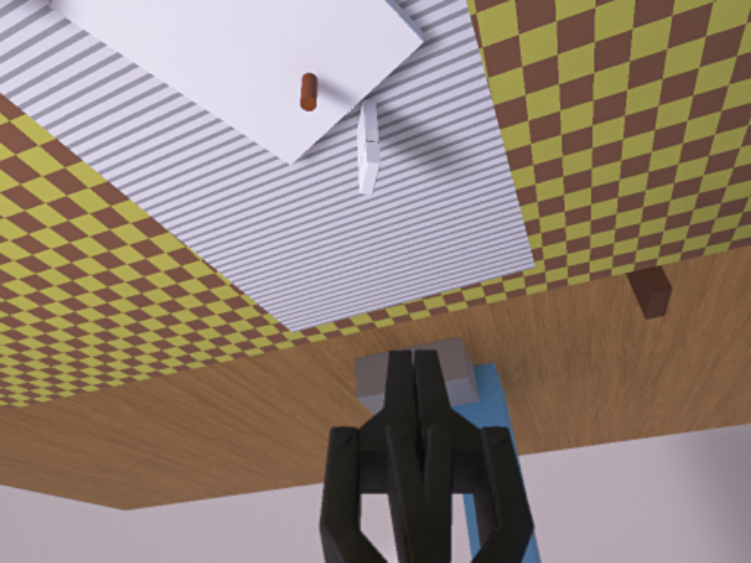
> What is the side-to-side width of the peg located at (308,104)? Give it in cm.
1.0
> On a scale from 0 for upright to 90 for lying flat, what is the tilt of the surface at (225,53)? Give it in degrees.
90
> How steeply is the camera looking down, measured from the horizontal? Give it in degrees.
35
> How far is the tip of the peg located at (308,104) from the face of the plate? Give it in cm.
2.5
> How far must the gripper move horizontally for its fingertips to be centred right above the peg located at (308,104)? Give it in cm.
4.9
